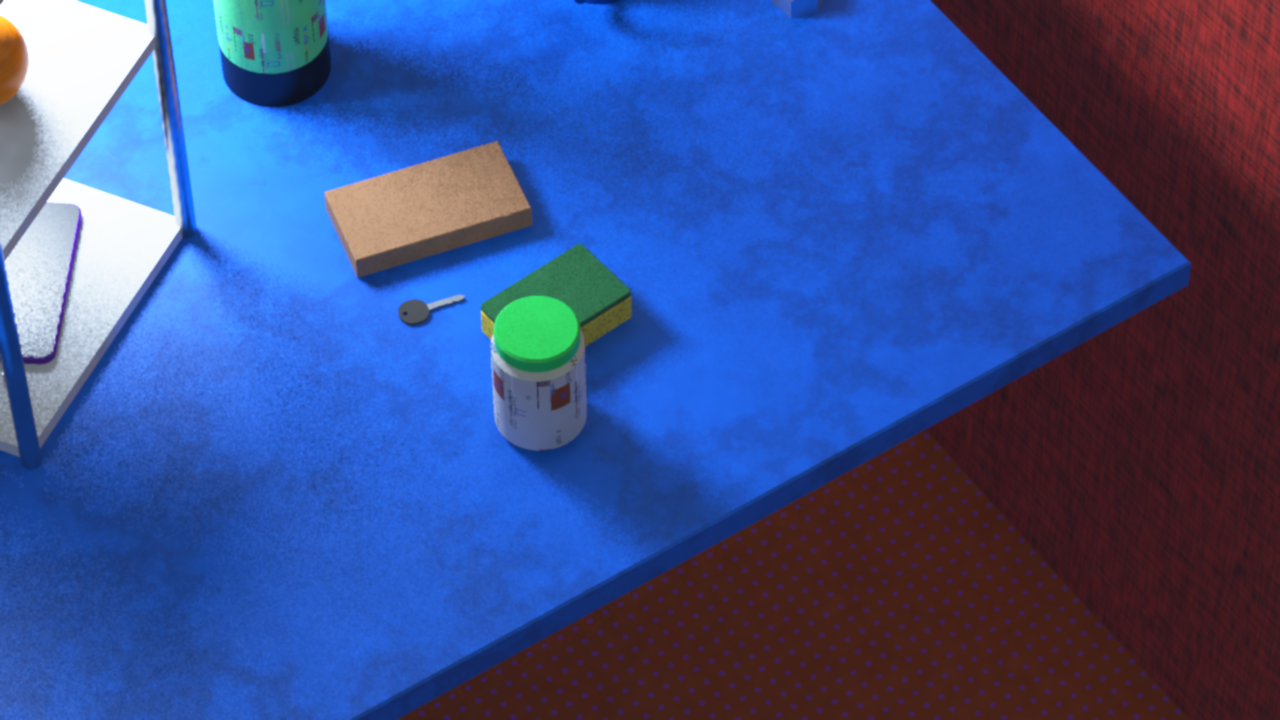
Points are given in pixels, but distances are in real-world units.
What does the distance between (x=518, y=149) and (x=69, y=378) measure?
0.413 m

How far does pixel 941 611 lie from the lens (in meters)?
4.312

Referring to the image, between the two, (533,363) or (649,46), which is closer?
(533,363)

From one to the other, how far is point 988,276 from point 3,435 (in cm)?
76.4

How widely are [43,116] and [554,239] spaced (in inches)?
17.28

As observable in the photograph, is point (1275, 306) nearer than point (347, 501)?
No

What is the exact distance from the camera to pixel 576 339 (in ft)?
10.517

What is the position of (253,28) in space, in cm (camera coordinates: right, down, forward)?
(-30.3, -26.0, 342.8)

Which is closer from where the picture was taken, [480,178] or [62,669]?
[62,669]

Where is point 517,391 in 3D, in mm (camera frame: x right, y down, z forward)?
(-90, 23, 3220)

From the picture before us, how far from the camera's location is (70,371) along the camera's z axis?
130.43 inches

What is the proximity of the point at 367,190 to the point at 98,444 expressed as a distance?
305 millimetres

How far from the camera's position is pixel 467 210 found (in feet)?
11.152

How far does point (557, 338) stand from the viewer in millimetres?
3205

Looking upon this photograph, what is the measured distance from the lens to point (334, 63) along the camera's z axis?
3.528 m

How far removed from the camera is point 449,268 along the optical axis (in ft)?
11.123

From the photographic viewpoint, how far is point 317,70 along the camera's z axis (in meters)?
3.491

